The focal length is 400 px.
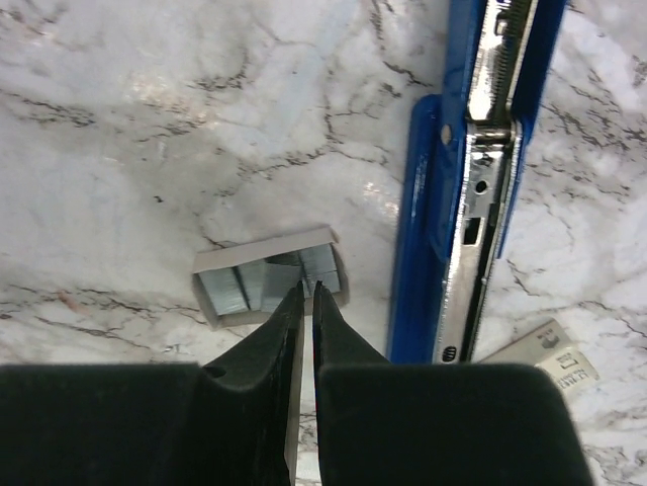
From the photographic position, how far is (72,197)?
0.466ft

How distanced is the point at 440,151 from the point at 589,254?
9.5cm

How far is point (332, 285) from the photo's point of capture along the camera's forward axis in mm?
164

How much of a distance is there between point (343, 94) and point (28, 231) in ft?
0.42

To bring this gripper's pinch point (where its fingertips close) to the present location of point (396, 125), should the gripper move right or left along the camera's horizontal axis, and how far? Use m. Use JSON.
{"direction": "right", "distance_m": 0.030}

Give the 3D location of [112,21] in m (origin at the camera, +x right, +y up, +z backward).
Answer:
(-0.062, 0.065, -0.114)

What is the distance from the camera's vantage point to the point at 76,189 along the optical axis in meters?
0.14

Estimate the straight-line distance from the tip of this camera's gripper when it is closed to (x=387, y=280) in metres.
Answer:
0.04

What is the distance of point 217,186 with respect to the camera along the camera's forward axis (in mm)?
143

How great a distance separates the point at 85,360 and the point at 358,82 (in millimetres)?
173

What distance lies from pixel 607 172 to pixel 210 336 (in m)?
0.18

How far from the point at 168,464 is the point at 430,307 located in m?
0.13

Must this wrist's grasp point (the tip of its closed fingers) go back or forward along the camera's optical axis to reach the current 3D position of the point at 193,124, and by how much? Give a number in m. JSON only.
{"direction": "back", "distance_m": 0.018}

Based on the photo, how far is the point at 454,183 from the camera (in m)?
0.12

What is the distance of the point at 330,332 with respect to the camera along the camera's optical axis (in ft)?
0.33

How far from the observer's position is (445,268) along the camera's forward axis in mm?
135

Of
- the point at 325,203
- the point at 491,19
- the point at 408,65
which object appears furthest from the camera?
the point at 325,203

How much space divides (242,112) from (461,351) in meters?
0.12

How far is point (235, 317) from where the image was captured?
0.577 feet

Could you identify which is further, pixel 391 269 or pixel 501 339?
pixel 501 339

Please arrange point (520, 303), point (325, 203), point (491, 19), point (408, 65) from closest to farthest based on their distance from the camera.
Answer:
point (491, 19)
point (408, 65)
point (325, 203)
point (520, 303)

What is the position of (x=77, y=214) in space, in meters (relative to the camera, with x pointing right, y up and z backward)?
(-0.092, 0.011, -0.145)

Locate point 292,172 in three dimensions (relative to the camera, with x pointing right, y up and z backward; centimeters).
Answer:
(-1.2, 2.6, -14.2)

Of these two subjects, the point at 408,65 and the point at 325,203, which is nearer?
the point at 408,65

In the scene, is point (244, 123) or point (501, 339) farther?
point (501, 339)

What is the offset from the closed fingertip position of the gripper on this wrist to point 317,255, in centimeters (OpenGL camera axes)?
(0.3, 1.6, -0.7)

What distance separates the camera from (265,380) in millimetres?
70
